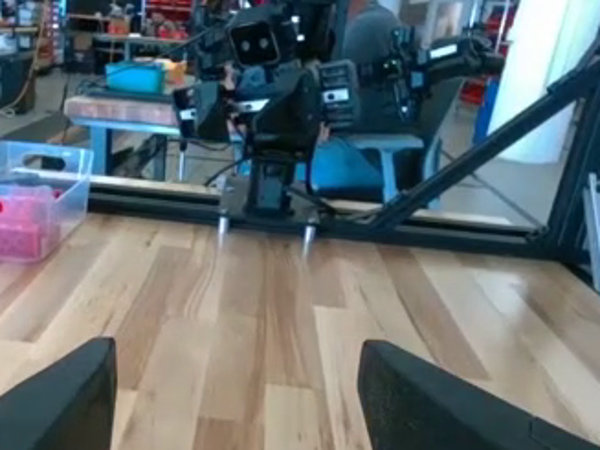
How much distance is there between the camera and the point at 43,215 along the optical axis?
0.567 meters

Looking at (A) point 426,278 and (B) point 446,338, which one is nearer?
(B) point 446,338

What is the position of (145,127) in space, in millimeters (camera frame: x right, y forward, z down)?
(-461, 1743, -290)

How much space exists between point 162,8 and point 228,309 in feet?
13.441

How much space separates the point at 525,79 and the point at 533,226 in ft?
11.715

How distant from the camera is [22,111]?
438.9 centimetres

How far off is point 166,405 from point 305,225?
39.5cm

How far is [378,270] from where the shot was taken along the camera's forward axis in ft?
2.236

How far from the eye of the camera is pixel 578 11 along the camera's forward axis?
3.996 m

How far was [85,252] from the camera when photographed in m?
0.614

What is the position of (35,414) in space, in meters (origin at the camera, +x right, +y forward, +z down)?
(-0.032, 0.067, 0.023)

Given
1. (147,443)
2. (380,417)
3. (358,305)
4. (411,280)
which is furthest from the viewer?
(411,280)

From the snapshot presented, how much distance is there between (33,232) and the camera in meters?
0.563

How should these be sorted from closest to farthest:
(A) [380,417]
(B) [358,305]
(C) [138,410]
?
1. (A) [380,417]
2. (C) [138,410]
3. (B) [358,305]

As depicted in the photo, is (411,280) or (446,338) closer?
(446,338)

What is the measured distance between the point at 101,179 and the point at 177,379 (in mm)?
504

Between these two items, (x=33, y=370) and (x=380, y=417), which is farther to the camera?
(x=33, y=370)

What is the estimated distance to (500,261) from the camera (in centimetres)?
77.4

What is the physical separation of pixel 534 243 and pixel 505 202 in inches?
106.04

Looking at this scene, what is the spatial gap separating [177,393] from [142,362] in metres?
0.047

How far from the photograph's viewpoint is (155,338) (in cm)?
46.7

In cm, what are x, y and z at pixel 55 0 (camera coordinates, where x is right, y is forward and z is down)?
(-178.7, 421.8, -164.7)

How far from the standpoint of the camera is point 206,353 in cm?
45.9
